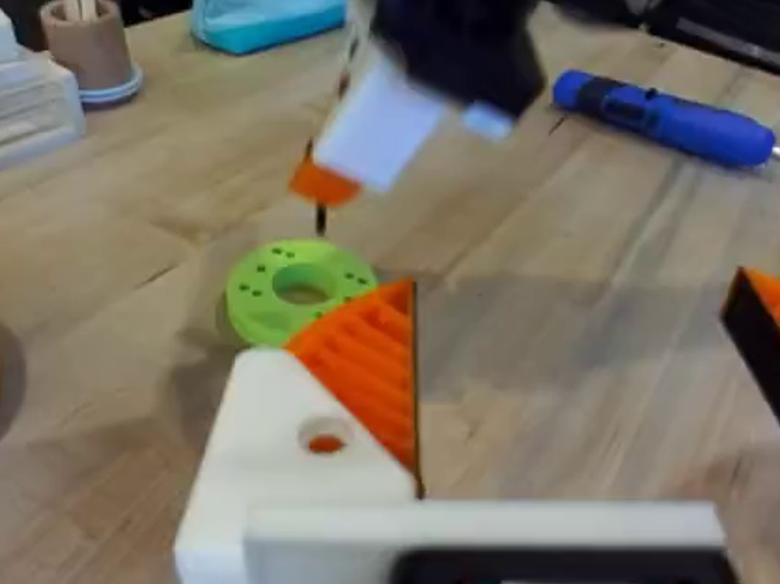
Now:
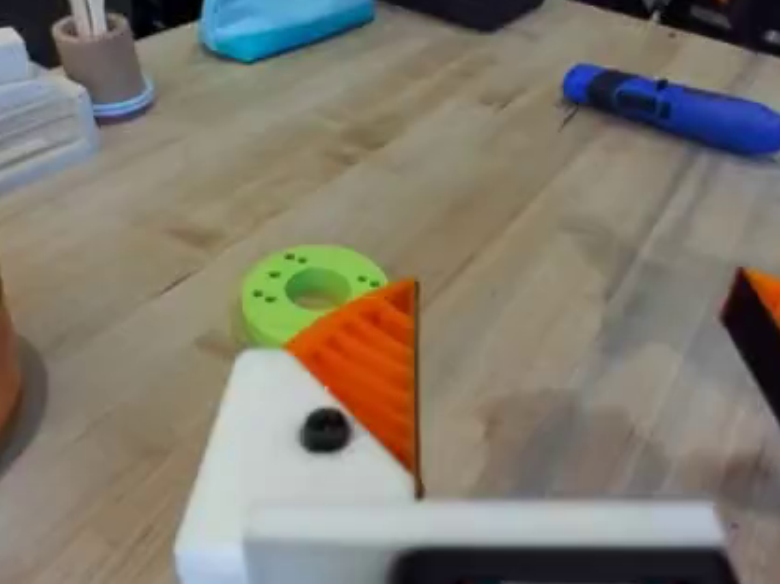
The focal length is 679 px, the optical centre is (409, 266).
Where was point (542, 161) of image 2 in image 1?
[530, 165]
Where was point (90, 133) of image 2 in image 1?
[76, 119]
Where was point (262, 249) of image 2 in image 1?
[249, 242]
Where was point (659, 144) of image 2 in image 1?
[646, 152]
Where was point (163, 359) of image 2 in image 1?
[145, 350]
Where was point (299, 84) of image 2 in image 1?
[290, 79]
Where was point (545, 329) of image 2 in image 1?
[531, 331]
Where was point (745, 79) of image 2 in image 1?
[731, 92]
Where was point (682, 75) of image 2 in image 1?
[670, 85]
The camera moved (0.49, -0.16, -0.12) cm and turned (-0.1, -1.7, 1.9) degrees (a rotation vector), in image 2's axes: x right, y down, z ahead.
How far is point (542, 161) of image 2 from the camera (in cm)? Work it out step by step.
Match in image 1: (530, 165)
Lens distortion: small
With the camera's turn undone = (530, 165) rotated by (0.1, 1.7, -1.9) degrees = (547, 159)
Shift in x = 547 - 542 = 5 px, too small to triangulate
Depth by eye ≈ 57.8 cm
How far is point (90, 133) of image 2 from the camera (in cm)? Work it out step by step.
Match in image 1: (76, 119)
Lens distortion: small
With the camera's turn undone = (76, 119) rotated by (0.1, 1.7, -1.9) degrees = (96, 130)
Shift in x = 96 - 90 = 6 px, too small to triangulate
Depth by eye ≈ 51.8 cm
